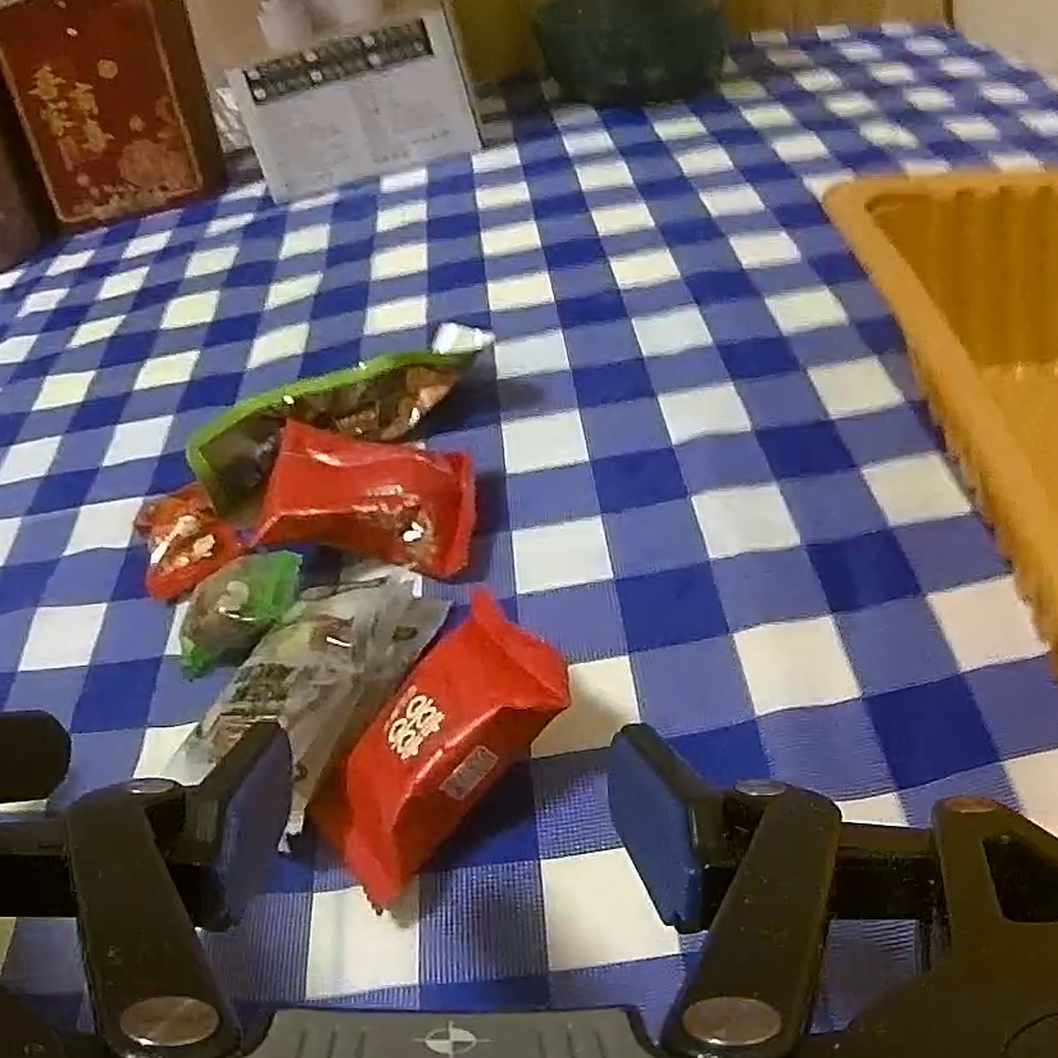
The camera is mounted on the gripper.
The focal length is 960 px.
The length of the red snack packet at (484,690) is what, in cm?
6.7 cm.
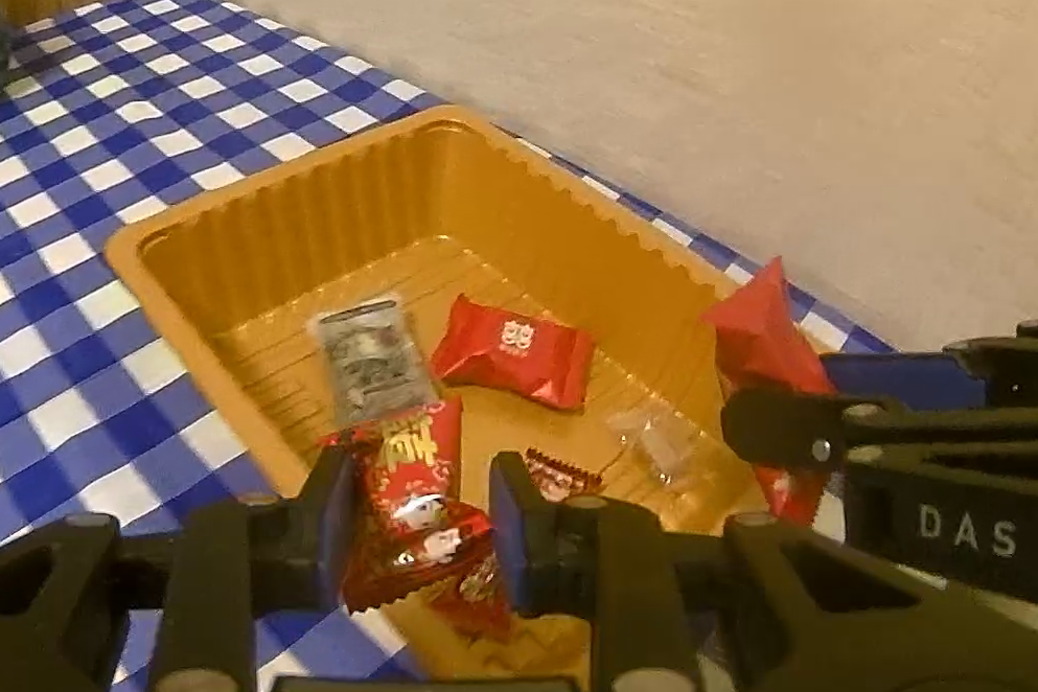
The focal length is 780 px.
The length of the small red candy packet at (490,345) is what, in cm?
6.9 cm.
